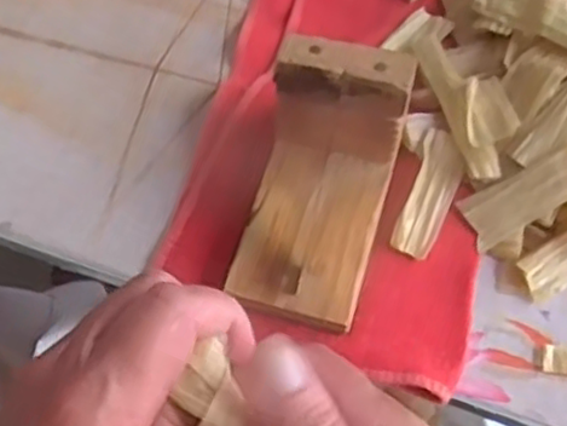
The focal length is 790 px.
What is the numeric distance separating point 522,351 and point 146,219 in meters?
0.19

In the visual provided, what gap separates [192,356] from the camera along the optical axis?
0.24m

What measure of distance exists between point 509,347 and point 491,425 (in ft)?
0.50

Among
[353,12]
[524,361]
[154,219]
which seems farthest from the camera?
[353,12]

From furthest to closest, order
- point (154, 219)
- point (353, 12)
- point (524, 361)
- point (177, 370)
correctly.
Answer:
1. point (353, 12)
2. point (154, 219)
3. point (524, 361)
4. point (177, 370)

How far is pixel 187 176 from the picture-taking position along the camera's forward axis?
41.6cm

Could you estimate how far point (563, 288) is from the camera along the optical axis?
15.09 inches

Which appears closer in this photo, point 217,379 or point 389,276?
point 217,379

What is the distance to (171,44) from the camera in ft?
1.51

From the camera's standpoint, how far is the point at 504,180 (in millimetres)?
394

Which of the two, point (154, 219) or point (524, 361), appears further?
point (154, 219)

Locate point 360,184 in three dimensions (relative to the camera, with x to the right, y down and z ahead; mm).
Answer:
(38, -14, 392)

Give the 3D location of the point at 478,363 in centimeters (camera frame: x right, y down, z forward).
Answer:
(8.9, 6.9, 36.9)

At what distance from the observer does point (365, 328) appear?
37.2cm

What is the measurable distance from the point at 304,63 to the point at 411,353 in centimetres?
14.0

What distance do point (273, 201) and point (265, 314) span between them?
0.06m

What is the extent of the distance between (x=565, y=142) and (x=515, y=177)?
0.093 feet

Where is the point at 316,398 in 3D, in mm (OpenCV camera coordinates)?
(9, 53, 227)

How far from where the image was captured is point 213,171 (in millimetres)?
411

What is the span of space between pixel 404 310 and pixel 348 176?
71 mm

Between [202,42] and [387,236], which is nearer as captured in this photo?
[387,236]

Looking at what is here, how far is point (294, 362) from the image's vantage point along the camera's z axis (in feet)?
0.75

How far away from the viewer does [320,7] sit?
0.46 m
